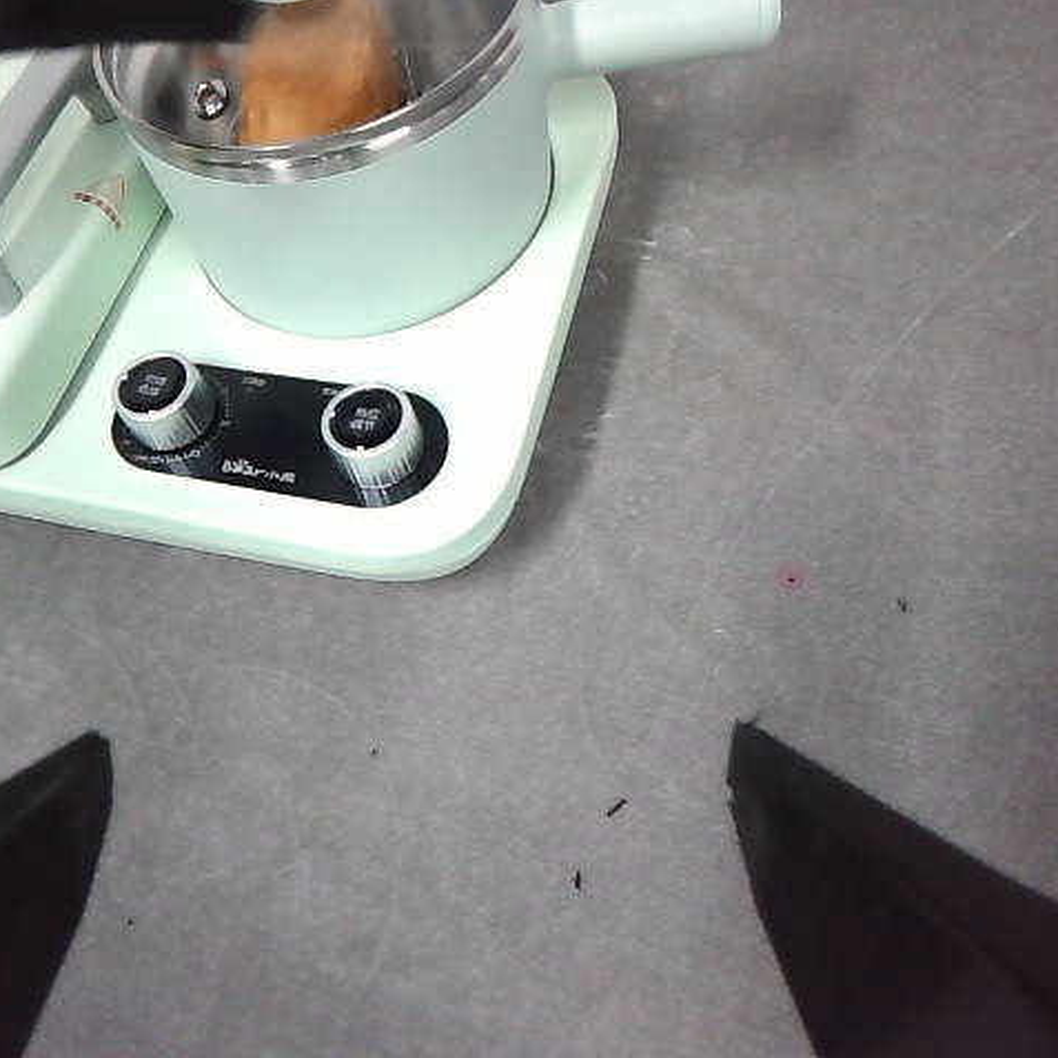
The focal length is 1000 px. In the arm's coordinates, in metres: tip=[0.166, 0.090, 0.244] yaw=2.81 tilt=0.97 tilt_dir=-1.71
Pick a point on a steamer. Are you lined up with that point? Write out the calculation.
Steamer: at (382, 216)
Where the gripper would land if lowered vertically: (610, 1013)
Offset right in the picture ≈ -0.043 m
Offset up in the picture ≈ 0.229 m
Picture right, in the arm's axes = (cos(yaw), sin(yaw)) = (cos(2.81), sin(2.81)) = (-0.946, 0.326)
Picture up, in the arm's axes = (-sin(yaw), cos(yaw)) = (-0.326, -0.946)
Move = offset right · picture right + offset up · picture up = -0.043 · (-0.946, 0.326) + 0.229 · (-0.326, -0.946) = (-0.034, -0.231) m
Target = tip + move = (0.166, 0.090) + (-0.034, -0.231) = (0.132, -0.141) m
Length of the move = √((-0.034)² + (-0.231)²) = 0.233 m
Lined up (within 0.02 m)? 0.233 ≥ 0.02, so no
